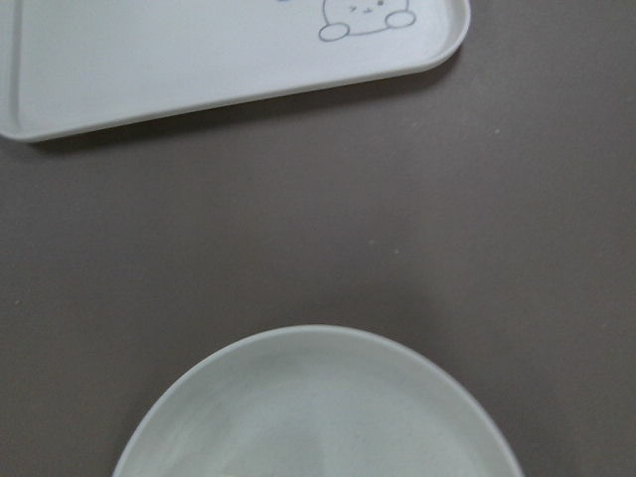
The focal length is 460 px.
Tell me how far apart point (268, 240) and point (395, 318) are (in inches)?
3.26

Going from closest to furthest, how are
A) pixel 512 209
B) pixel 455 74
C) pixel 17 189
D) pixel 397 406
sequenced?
pixel 397 406 < pixel 512 209 < pixel 455 74 < pixel 17 189

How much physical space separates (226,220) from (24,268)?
0.13m

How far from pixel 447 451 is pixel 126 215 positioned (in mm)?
221

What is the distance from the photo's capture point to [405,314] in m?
0.24

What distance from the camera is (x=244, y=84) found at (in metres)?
0.28

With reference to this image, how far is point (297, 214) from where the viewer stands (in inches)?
10.44

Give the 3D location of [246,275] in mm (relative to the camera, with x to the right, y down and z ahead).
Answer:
(-41, 22, 261)

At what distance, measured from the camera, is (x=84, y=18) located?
314 millimetres

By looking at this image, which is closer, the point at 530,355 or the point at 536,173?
the point at 530,355

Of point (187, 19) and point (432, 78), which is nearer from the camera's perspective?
point (432, 78)

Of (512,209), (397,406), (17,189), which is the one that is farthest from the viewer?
(17,189)

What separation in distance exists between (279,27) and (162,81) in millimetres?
82

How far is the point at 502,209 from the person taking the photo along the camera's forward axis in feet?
0.82

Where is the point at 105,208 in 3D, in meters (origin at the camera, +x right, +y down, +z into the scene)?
(-0.131, -0.018, 0.281)

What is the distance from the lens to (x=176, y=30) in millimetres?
302

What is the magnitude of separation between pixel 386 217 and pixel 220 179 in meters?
0.10

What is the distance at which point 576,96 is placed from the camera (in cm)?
26.0

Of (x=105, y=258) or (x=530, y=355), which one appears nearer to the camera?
(x=530, y=355)

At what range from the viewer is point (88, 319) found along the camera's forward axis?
26.7 centimetres

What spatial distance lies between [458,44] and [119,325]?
255 millimetres

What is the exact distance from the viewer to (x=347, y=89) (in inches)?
10.97

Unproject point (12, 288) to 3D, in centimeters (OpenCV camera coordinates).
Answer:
(-18.6, 3.1, 27.7)
